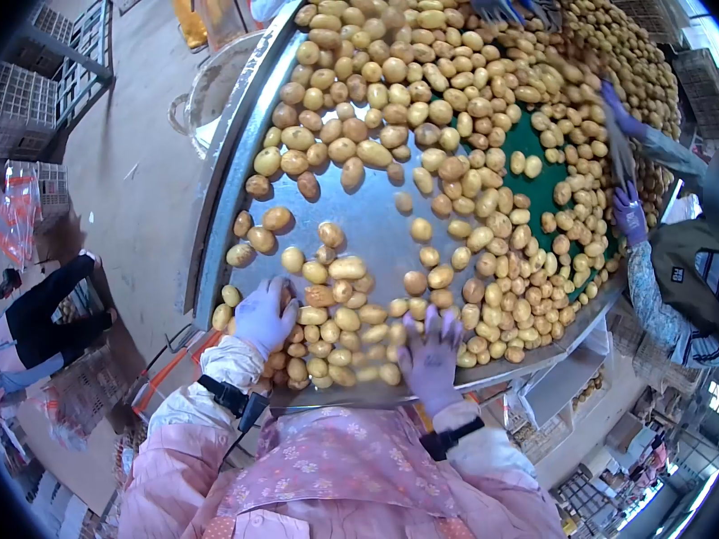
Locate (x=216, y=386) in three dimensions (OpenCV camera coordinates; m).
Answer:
(-0.207, 0.168, 0.333)

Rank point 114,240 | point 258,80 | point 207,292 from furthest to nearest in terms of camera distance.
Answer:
1. point 114,240
2. point 207,292
3. point 258,80

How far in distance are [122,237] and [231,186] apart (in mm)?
1194

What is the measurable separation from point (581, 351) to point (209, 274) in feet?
3.868

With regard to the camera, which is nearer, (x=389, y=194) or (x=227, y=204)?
(x=227, y=204)

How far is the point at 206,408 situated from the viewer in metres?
0.293

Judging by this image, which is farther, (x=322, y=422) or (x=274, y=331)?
(x=274, y=331)

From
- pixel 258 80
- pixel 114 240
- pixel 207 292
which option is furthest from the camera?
pixel 114 240

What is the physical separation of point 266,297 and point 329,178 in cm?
22.6

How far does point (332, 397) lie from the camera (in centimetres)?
49.1

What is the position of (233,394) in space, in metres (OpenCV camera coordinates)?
(-0.182, 0.180, 0.339)

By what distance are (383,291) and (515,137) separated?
432 millimetres

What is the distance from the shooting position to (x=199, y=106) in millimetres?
492

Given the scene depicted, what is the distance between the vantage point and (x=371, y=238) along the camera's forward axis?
0.488 meters

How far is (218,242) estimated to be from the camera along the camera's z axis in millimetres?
429

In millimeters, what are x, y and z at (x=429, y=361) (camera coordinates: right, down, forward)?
(121, 163, 458)

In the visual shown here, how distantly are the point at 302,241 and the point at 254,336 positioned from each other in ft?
0.616

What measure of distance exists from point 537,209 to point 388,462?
530mm

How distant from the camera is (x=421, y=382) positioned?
17.65 inches

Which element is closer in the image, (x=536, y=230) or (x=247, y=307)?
(x=247, y=307)

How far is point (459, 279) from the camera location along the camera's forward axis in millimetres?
516

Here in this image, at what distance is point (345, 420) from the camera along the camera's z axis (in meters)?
0.370

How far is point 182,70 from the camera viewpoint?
86.8cm
